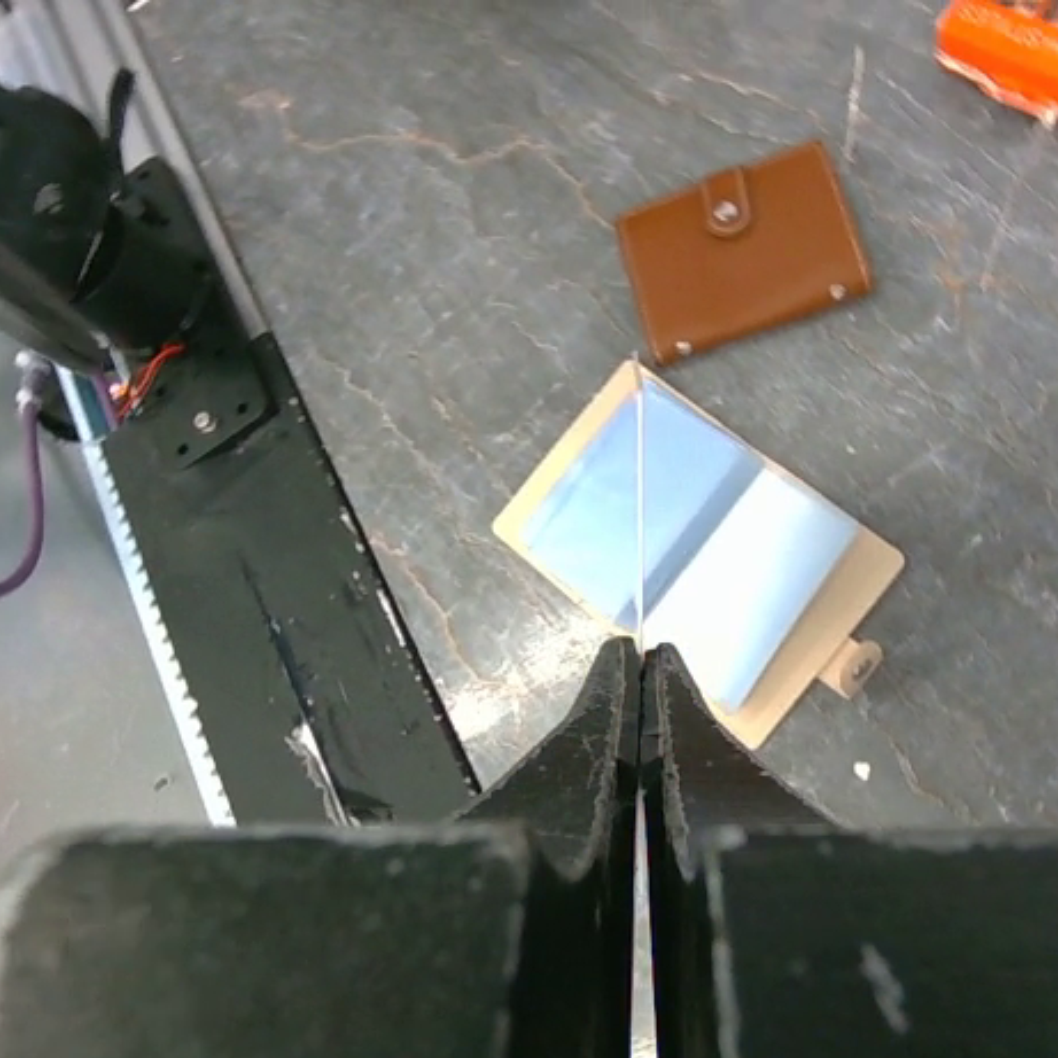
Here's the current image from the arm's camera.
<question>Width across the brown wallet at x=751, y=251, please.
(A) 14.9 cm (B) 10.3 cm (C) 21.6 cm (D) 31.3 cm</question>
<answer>(B) 10.3 cm</answer>
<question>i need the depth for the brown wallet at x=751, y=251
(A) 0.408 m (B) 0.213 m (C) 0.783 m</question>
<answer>(A) 0.408 m</answer>
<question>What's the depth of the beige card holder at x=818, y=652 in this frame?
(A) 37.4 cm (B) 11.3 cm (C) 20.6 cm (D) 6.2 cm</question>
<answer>(A) 37.4 cm</answer>
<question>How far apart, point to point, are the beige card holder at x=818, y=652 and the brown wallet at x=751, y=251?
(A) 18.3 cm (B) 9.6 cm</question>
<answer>(A) 18.3 cm</answer>
